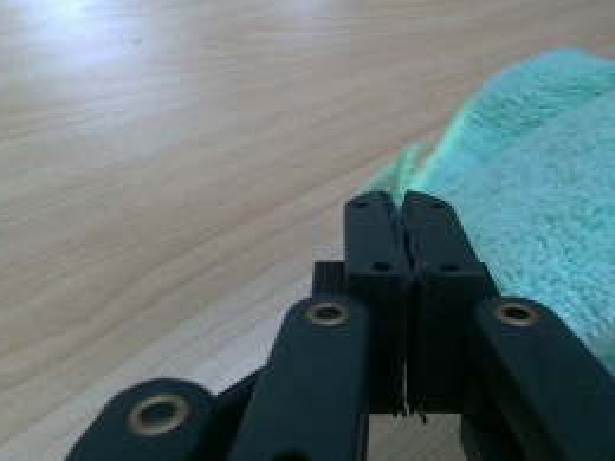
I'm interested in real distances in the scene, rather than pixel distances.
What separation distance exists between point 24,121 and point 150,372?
12.3 centimetres

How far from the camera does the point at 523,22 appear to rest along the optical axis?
30.0cm

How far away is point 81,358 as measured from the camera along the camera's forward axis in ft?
0.505

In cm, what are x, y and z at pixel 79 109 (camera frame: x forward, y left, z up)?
(22.1, 9.3, 4.9)

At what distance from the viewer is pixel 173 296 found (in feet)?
0.552

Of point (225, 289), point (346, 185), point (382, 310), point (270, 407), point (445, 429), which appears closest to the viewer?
point (270, 407)

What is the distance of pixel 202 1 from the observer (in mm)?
283

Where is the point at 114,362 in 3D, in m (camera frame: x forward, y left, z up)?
(0.153, 0.055, -0.038)

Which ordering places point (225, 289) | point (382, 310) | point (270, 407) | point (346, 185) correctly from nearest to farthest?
point (270, 407)
point (382, 310)
point (225, 289)
point (346, 185)

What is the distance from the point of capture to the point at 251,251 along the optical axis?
18.1cm

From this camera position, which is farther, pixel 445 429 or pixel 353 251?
pixel 445 429

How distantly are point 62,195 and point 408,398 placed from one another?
0.503 ft

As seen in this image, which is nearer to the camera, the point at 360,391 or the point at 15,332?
the point at 360,391

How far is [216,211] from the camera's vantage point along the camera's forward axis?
19.1 centimetres

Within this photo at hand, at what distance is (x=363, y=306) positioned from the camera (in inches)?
3.06

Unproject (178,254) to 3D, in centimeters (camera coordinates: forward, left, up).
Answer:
(17.9, 4.3, -0.8)

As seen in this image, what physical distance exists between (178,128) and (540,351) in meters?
0.184

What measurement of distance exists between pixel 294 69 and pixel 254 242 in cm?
10.6

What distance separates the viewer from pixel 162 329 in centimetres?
16.1

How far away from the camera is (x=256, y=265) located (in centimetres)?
17.7

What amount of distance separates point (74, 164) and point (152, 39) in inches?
3.47

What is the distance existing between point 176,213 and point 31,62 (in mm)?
111

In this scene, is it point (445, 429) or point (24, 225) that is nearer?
point (445, 429)
